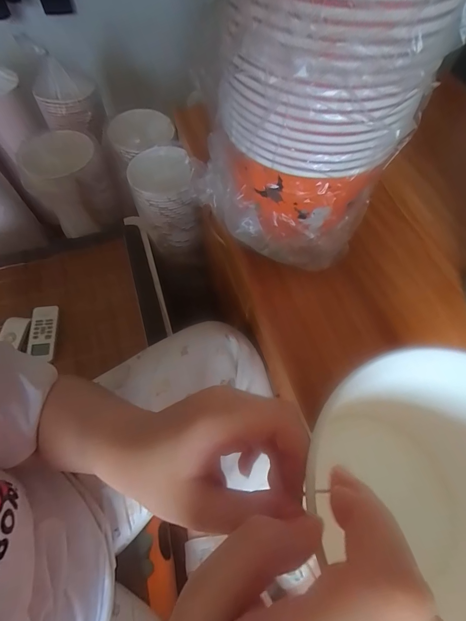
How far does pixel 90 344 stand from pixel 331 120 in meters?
0.667

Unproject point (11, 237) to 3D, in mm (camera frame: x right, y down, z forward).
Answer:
(-763, -250, 1063)

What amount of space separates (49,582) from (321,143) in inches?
18.51

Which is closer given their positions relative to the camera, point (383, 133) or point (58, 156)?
point (383, 133)

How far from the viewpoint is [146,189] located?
2.312ft

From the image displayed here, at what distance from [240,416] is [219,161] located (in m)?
0.275

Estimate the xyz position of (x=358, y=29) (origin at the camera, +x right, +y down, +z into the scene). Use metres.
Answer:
(0.071, -0.157, 0.173)

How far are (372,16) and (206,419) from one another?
239mm

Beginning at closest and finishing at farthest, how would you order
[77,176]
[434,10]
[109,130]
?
[434,10]
[77,176]
[109,130]

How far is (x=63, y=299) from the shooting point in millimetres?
727

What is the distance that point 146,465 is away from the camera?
0.597ft

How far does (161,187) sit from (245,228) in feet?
1.451

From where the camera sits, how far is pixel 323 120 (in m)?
0.221

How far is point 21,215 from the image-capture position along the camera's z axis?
1.028 metres

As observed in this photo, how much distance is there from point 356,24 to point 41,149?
2.712ft

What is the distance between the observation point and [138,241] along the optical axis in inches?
34.90

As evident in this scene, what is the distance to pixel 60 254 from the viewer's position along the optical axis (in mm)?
761

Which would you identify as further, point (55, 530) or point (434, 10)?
point (55, 530)

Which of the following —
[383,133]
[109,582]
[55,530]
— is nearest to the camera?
[383,133]

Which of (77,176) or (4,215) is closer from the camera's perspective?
(77,176)

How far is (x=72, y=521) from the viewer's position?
35.5 cm

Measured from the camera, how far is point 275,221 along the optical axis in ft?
1.055

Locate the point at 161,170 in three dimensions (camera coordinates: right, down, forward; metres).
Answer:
(-0.162, -0.320, 0.704)
